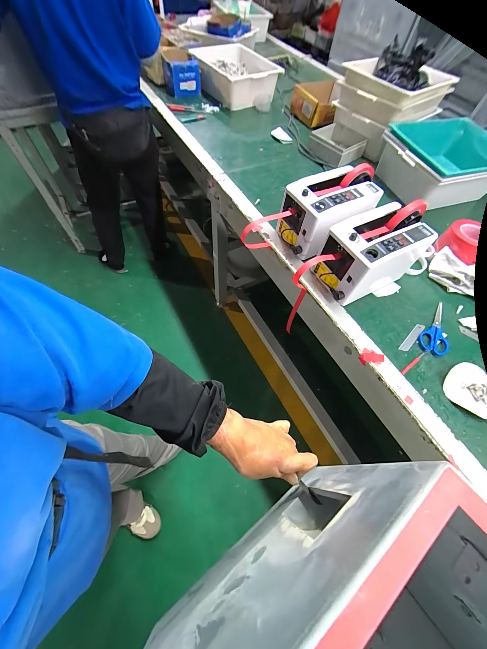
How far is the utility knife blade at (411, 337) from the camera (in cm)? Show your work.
Opposite edges: (422, 325), (401, 351)
True size across the line of sight ≈ 7.8 cm
Size in the image = √((422 − 401)² + (351 − 325)²) = 33 px
Focal length ≈ 250 px
Depth = focal length × true size ÷ size in the image = 250 × 7.8 ÷ 33 = 59.1 cm
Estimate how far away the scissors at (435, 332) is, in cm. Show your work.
Opposite edges: (437, 304), (445, 354)
True size across the line of sight ≈ 12.1 cm
Size in the image = √((445 − 437)² + (354 − 304)²) = 51 px
Depth = focal length × true size ÷ size in the image = 250 × 12.1 ÷ 51 = 59.3 cm
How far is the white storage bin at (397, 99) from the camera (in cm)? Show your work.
Opposite edges: (342, 64), (458, 81)
True size across the line of sight ≈ 44.9 cm
Size in the image = √((458 − 342)² + (81 − 64)²) = 117 px
Depth = focal length × true size ÷ size in the image = 250 × 44.9 ÷ 117 = 95.9 cm
